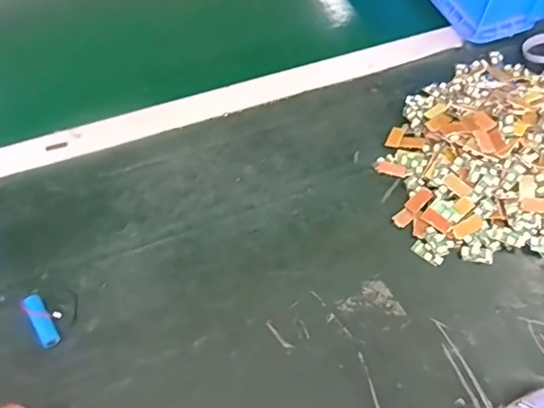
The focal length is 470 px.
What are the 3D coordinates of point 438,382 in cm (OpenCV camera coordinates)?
(14.4, 15.5, 40.2)

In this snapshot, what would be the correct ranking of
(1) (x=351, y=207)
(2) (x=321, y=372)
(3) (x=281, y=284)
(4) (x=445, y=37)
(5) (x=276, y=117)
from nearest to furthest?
(2) (x=321, y=372) < (3) (x=281, y=284) < (1) (x=351, y=207) < (5) (x=276, y=117) < (4) (x=445, y=37)

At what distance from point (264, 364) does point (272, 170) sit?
0.211 m

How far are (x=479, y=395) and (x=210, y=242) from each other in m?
0.283

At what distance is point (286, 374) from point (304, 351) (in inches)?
1.02

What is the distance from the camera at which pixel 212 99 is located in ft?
1.911

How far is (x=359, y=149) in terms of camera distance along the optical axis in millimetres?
542

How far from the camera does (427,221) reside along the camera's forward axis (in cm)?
48.4

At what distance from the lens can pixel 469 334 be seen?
16.72 inches

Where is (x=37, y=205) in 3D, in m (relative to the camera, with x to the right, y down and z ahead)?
(-0.244, 0.002, 0.502)

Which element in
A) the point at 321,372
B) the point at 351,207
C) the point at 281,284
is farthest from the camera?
the point at 351,207

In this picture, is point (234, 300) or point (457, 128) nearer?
point (234, 300)

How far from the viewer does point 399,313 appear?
0.437 m

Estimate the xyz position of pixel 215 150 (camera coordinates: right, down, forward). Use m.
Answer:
(-0.064, -0.061, 0.539)

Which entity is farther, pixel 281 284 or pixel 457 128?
pixel 457 128

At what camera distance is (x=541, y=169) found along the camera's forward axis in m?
0.488

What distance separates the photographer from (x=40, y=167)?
531 millimetres

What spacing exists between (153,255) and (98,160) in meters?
0.136

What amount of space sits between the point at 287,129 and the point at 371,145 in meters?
0.100

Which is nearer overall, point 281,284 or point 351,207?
point 281,284

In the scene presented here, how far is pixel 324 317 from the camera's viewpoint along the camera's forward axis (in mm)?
437

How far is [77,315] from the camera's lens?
1.425ft

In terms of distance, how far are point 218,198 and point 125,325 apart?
0.518 ft
